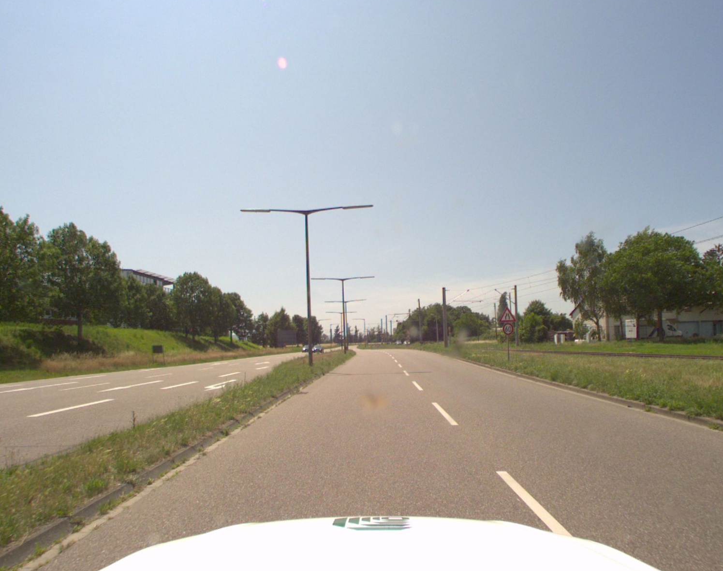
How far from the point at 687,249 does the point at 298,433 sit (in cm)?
4790

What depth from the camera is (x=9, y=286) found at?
34.4 m

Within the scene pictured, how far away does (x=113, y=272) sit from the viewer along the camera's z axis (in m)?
44.1

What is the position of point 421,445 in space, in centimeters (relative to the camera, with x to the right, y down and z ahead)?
(85, 223, 637)

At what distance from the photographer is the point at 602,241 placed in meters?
52.9

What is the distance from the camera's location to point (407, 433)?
723 cm

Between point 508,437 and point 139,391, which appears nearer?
point 508,437

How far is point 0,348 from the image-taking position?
33642 millimetres

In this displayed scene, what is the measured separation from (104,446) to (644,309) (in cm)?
5867

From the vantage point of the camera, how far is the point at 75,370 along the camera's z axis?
29.1 metres

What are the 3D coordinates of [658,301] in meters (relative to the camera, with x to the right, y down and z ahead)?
(29.89, 1.73, 47.06)

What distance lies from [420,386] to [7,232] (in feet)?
105

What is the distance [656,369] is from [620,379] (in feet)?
5.99

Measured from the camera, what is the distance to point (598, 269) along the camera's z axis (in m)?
52.5

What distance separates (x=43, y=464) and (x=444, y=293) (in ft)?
168

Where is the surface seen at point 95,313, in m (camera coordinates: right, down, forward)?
(-24.87, 2.77, 44.02)

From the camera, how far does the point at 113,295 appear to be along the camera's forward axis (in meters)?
42.4

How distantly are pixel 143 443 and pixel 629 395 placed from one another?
9.59m

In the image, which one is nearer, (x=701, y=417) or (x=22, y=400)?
(x=701, y=417)

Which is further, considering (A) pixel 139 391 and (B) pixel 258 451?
(A) pixel 139 391

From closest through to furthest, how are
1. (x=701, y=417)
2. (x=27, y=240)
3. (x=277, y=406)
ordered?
(x=701, y=417), (x=277, y=406), (x=27, y=240)

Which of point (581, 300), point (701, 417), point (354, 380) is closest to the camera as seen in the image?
point (701, 417)

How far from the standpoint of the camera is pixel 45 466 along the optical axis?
4.87m
